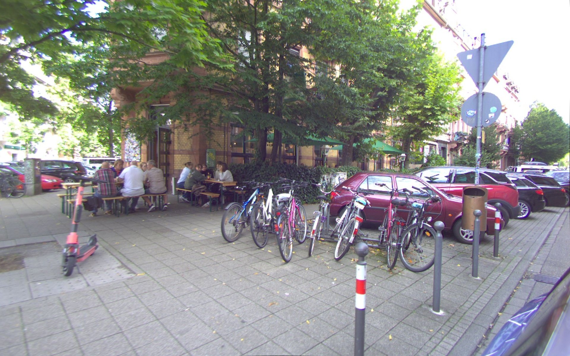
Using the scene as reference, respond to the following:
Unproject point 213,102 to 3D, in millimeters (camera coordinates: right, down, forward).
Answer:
(-1430, -1470, 6249)

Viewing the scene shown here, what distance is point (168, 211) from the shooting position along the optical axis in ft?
26.0

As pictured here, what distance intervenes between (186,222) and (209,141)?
618 cm

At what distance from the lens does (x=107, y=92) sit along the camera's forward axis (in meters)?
6.84

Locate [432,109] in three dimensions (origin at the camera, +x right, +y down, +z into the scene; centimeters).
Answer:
(832, -343, 1624)

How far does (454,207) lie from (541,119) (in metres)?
60.4

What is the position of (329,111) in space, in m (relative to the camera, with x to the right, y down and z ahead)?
(1.41, -1.76, 8.51)

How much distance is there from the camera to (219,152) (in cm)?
1261

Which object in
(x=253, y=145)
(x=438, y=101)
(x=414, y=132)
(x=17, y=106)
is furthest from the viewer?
(x=414, y=132)

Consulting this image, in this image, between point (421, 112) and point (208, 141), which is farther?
point (421, 112)

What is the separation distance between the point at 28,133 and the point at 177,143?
33.6 meters

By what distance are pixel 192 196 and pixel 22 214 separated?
411cm

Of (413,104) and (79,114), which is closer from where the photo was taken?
(413,104)

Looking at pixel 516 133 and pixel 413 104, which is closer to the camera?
pixel 413 104

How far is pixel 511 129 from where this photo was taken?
5707 cm

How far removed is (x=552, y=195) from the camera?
11.5m

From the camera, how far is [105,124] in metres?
30.4

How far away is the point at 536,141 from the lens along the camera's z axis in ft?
163

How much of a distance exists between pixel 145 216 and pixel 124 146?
22.7ft

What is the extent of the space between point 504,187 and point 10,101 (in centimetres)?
1988

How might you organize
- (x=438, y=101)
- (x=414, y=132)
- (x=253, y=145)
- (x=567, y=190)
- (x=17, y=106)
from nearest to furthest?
(x=253, y=145)
(x=567, y=190)
(x=17, y=106)
(x=438, y=101)
(x=414, y=132)

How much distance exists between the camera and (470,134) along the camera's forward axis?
112 feet

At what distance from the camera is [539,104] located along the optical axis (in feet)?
167
